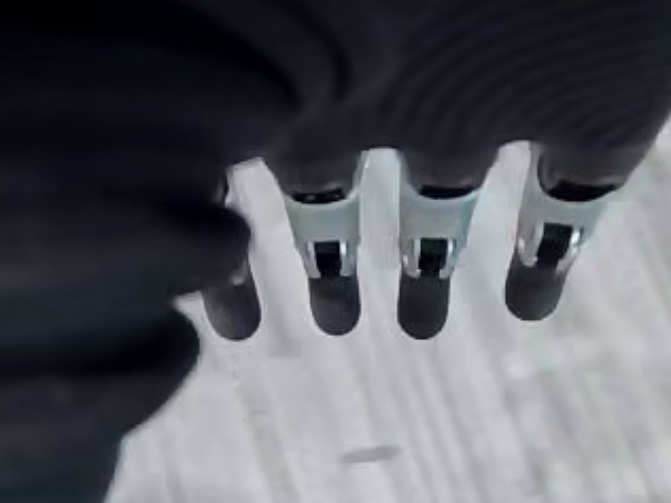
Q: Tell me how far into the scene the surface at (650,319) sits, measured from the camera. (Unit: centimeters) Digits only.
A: 65.9
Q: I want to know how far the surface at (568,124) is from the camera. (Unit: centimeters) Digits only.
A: 9.8
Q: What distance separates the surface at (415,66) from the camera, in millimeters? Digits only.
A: 82
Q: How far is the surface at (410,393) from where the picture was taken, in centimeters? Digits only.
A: 64.8
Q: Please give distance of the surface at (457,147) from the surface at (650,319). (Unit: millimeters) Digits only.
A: 638
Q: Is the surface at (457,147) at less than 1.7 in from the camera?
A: No.
